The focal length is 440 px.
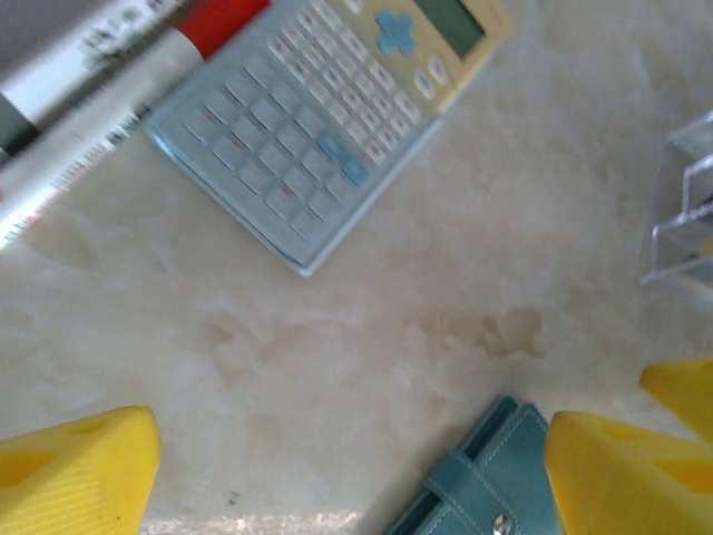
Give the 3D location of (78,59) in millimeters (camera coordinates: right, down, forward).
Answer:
(-82, -64, 132)

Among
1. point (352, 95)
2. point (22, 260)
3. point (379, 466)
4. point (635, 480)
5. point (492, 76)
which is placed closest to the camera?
point (635, 480)

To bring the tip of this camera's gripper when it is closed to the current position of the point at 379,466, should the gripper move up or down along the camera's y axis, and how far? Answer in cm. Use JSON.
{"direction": "down", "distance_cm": 5.5}

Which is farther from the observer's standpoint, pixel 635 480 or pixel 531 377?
pixel 531 377

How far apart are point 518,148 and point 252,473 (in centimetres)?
20.2

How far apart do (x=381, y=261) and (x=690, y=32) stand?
0.881ft

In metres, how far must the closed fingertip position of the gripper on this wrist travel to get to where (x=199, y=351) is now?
0.098

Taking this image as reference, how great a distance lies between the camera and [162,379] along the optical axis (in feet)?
0.546

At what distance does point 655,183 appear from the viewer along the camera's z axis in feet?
0.884

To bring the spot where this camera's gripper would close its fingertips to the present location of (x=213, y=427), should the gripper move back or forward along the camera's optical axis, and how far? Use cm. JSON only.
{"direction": "forward", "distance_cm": 7.9}

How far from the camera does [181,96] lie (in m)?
0.154

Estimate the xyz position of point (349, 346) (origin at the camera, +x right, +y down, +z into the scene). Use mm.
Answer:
(0, 33, 195)

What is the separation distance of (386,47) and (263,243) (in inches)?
3.82

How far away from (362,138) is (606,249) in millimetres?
168

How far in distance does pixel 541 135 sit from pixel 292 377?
0.597 ft

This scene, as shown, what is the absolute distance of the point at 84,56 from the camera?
5.24 inches

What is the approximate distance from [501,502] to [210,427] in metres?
0.138

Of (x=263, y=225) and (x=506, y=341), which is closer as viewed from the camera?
(x=263, y=225)

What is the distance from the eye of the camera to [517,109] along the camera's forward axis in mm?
230

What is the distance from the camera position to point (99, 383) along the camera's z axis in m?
0.159

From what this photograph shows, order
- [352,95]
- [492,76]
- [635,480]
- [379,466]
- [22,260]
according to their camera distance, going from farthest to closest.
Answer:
[492,76]
[379,466]
[352,95]
[22,260]
[635,480]

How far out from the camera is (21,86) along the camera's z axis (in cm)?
12.0

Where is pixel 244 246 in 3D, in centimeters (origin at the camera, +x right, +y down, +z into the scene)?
(-4.2, -1.0, 17.8)

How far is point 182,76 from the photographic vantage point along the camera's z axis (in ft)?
0.509

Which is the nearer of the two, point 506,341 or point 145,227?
point 145,227

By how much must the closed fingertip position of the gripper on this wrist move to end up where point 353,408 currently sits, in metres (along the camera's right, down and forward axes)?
(0.001, 0.027, 0.101)

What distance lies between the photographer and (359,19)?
0.588ft
